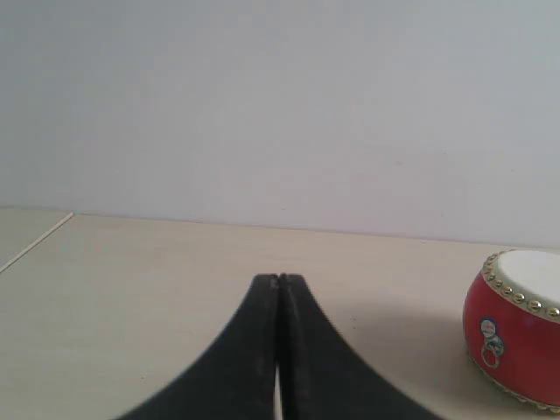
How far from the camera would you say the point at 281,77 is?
21.57 inches

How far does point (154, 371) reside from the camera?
15.10 inches

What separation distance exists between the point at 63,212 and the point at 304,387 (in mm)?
692

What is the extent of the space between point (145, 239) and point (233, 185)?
14.4 cm

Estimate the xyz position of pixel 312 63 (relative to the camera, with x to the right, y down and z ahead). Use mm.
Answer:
(43, -158, 536)

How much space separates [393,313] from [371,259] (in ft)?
0.373

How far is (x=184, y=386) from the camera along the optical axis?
66 millimetres

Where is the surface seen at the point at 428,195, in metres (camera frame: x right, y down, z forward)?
(0.209, 0.007, 0.602)

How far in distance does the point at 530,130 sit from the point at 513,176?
64 millimetres

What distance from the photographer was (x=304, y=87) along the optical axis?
55.1 cm

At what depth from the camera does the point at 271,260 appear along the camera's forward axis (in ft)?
1.861

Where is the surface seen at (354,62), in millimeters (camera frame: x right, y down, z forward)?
(94, -157, 531)

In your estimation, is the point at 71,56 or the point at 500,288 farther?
the point at 71,56

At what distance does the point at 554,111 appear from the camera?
1.761ft

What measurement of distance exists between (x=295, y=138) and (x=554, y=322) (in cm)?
36.1

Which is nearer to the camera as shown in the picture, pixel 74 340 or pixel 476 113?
pixel 74 340

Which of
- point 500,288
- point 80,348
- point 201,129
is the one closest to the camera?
point 500,288

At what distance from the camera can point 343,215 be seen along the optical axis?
0.629m

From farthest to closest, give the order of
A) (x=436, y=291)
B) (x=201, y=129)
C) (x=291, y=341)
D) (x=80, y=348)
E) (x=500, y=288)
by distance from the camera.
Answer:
1. (x=201, y=129)
2. (x=436, y=291)
3. (x=80, y=348)
4. (x=500, y=288)
5. (x=291, y=341)

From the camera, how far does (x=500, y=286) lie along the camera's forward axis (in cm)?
34.8

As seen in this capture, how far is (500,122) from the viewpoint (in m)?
0.549

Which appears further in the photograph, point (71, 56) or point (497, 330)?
point (71, 56)
